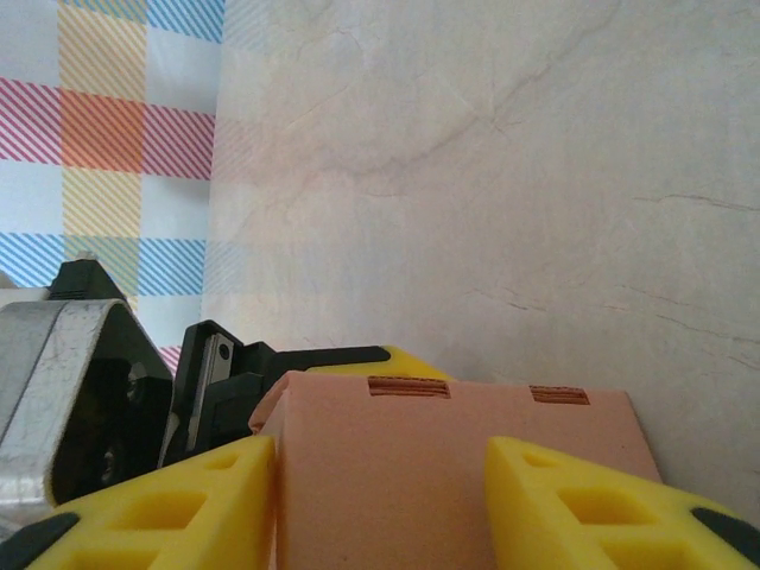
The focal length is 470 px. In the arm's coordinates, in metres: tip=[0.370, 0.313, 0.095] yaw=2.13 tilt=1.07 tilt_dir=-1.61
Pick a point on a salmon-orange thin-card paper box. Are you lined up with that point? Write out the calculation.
Salmon-orange thin-card paper box: at (381, 454)
Going straight down, the gripper lands at: (381, 462)
Error right in the image ≈ -0.002 m
Error up in the image ≈ 0.001 m
Image right, in the arm's axes = (cos(yaw), sin(yaw)) = (cos(2.13), sin(2.13)) = (-0.531, 0.848)
Image up, in the arm's axes = (-sin(yaw), cos(yaw)) = (-0.848, -0.531)
Move = error right × image right + error up × image up = -0.002 × (-0.531, 0.848) + 0.001 × (-0.848, -0.531) = (0.000, -0.002) m
New position = tip + move = (0.370, 0.313) + (0.000, -0.002) = (0.370, 0.311) m
Distance to move = √(0.000² + (-0.002)²) = 0.002 m
Lined up (within 0.02 m)? 0.002 < 0.02, so yes
